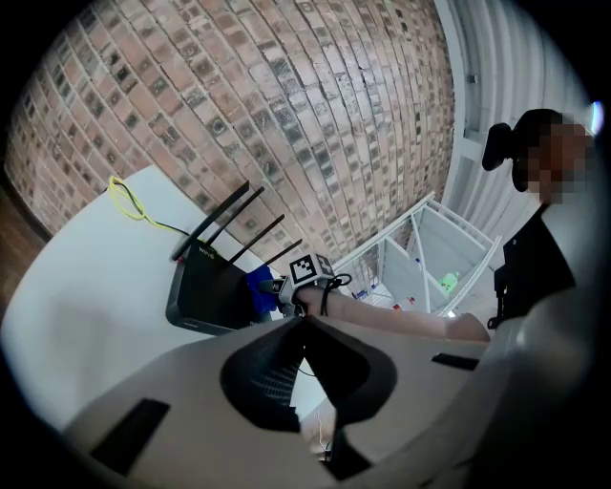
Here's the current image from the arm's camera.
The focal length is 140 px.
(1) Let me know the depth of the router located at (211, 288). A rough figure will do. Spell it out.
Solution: ten inches
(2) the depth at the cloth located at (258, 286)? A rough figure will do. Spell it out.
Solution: fifteen inches
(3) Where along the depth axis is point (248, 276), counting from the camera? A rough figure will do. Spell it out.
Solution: fifteen inches
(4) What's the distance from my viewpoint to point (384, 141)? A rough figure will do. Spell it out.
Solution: twenty-one inches
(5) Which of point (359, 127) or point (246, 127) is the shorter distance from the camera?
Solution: point (246, 127)
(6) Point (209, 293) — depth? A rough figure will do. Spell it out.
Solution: nine inches
